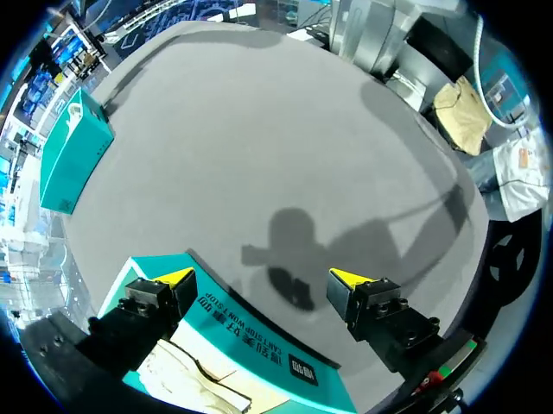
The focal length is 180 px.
**Question:** Tell me the distance between the camera and the spot at pixel (x=292, y=350).
A. 22.2 centimeters
B. 15.9 centimeters
**Answer:** A. 22.2 centimeters

**Question:** The spot at pixel (x=121, y=199) — depth?
A. 21.5 centimeters
B. 31.1 centimeters
**Answer:** B. 31.1 centimeters

**Question:** Checking: how far is the spot at pixel (x=121, y=199) from the spot at pixel (x=358, y=191)?
A. 85.9 centimeters
B. 150.4 centimeters
C. 49.0 centimeters
D. 263.4 centimeters
**Answer:** C. 49.0 centimeters

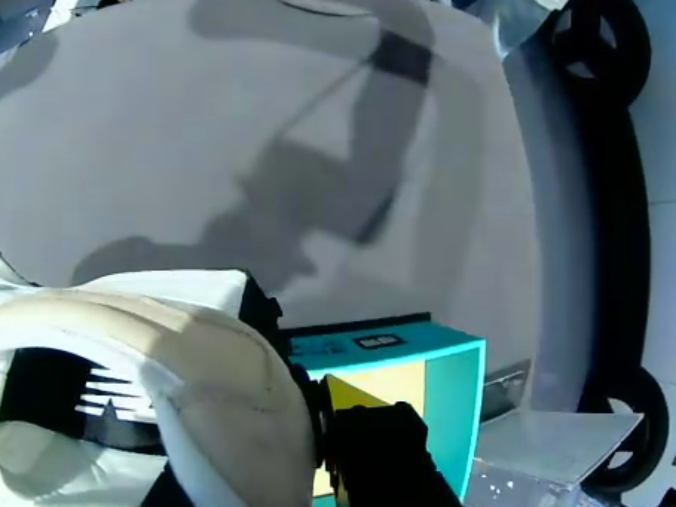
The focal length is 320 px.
**Question:** Tell me the distance between the camera and the spot at pixel (x=462, y=155).
A. 48.9 centimeters
B. 96.7 centimeters
**Answer:** A. 48.9 centimeters

**Question:** The spot at pixel (x=199, y=182) — depth?
A. 38.8 centimeters
B. 16.3 centimeters
C. 25.1 centimeters
**Answer:** A. 38.8 centimeters

**Question:** Checking: how far is the spot at pixel (x=184, y=54) from the spot at pixel (x=199, y=182)?
A. 10.7 centimeters
B. 15.5 centimeters
C. 22.5 centimeters
D. 7.4 centimeters
**Answer:** C. 22.5 centimeters

